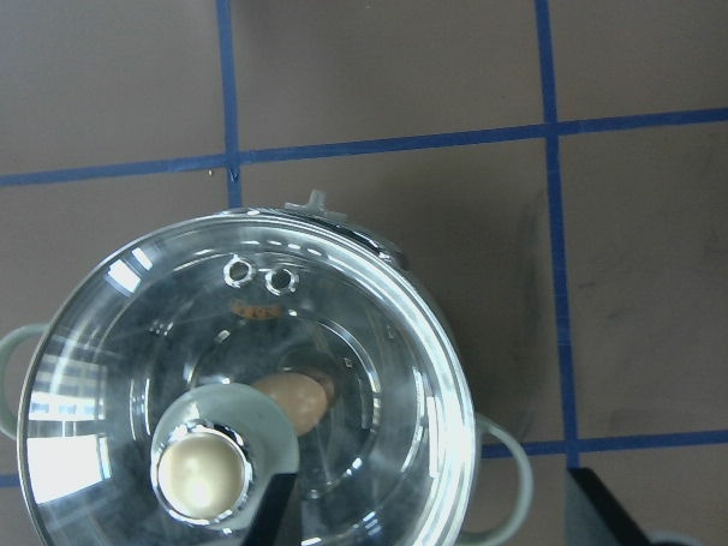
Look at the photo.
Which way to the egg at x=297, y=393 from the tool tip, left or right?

left

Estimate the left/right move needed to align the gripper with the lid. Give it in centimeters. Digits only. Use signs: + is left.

10.9

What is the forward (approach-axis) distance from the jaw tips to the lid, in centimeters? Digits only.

21.7

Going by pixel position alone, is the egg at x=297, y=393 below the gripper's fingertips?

no

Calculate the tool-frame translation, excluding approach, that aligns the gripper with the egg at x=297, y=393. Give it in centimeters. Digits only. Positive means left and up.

(6.9, -2.4)

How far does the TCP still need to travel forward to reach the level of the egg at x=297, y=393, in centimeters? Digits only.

18.5

